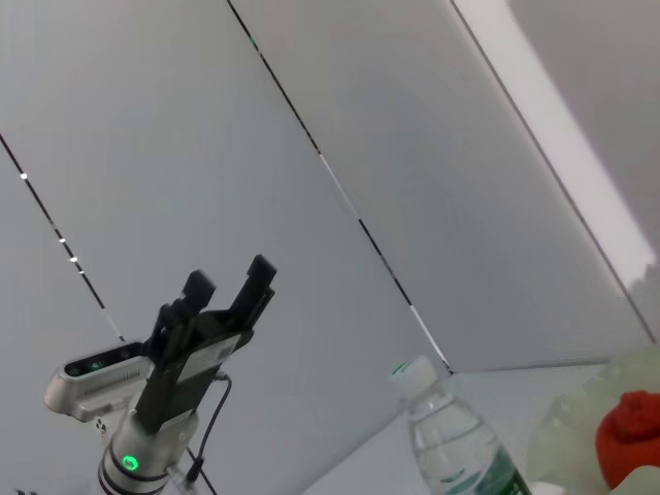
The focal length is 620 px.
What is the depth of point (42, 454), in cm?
83.3
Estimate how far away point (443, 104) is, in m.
0.74
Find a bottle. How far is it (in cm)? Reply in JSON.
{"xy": [461, 458], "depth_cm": 41.9}
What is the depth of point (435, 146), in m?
0.79
